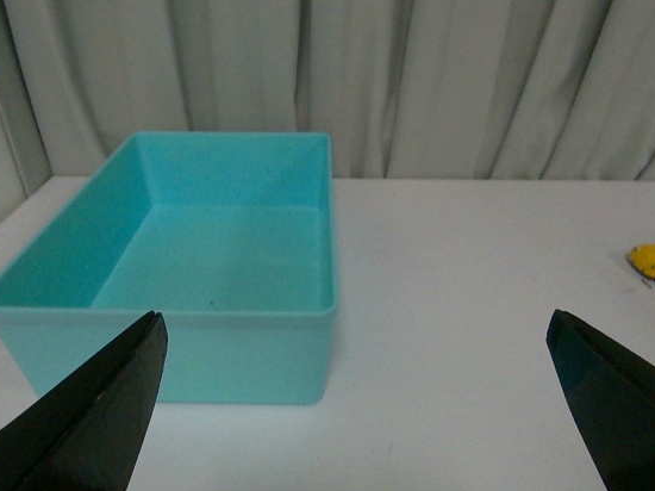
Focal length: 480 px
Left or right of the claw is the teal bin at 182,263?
left
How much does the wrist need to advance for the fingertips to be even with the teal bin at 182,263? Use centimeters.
34.9
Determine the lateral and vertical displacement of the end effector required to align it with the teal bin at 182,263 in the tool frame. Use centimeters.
left by 14.5, down by 23.8
